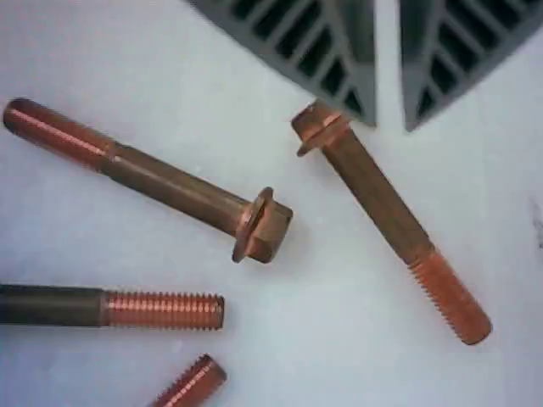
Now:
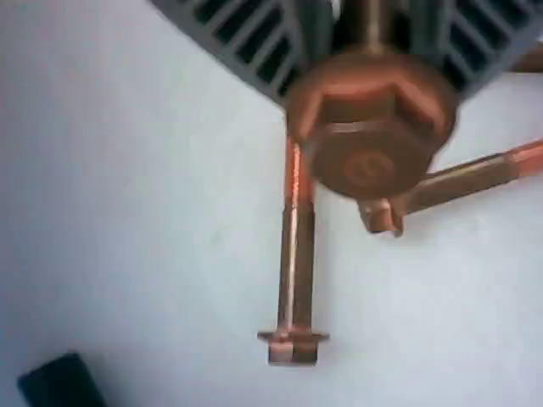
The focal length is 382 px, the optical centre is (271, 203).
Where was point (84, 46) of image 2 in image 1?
out of view
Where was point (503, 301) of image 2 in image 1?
out of view
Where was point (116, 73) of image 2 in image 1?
out of view
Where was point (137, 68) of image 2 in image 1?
out of view
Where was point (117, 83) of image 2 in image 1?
out of view
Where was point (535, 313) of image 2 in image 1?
out of view
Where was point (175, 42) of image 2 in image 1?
out of view
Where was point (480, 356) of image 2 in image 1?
out of view
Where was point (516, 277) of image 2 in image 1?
out of view
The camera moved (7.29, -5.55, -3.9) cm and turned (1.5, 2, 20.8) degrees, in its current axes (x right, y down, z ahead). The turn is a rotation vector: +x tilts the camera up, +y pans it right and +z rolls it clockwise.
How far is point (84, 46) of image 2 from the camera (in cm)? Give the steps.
Same point in image 1: out of view, so can't triangulate
Estimated depth ≈ 26.1 cm
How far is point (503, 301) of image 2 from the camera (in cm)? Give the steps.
Same point in image 1: out of view, so can't triangulate
Estimated depth ≈ 24.7 cm
